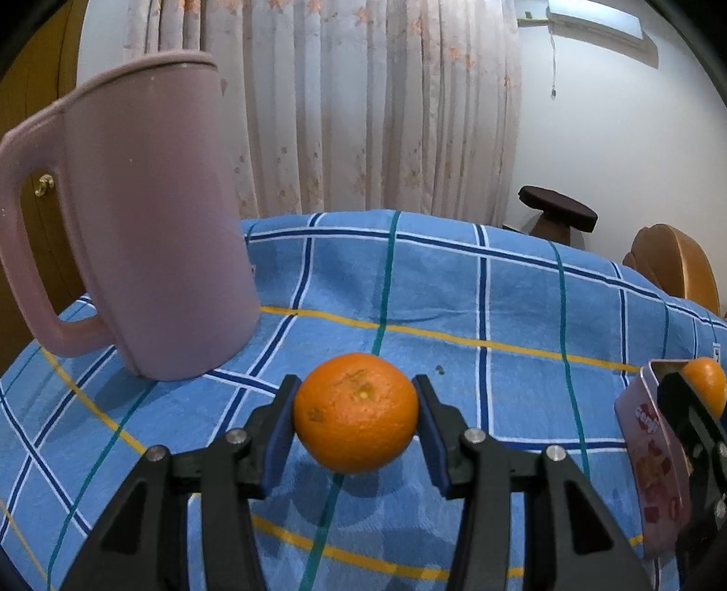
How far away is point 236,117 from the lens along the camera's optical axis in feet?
1.993

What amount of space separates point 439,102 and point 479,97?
0.569m

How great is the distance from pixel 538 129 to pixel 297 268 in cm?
245.7

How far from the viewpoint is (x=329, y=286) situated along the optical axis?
0.243 m

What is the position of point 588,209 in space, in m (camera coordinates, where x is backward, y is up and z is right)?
(-1.468, 0.633, 1.590)

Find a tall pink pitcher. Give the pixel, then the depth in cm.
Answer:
(146,226), 12.0 cm

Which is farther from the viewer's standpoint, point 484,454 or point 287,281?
point 287,281

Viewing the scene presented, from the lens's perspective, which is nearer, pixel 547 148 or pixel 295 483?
pixel 295 483

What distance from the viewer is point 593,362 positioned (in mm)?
181

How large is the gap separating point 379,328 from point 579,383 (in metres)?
0.172

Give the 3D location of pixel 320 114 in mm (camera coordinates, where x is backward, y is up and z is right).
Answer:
(-817, 622, -140)

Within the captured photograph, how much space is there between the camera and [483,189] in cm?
177.0

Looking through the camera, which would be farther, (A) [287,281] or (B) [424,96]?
(B) [424,96]

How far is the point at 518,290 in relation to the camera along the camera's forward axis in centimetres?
20.9

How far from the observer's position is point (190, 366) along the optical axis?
0.557 ft

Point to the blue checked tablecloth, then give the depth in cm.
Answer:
[456, 295], 21.6 cm

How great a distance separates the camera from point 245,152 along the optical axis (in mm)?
677

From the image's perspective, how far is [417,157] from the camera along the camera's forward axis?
1102mm

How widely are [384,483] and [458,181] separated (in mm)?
1706
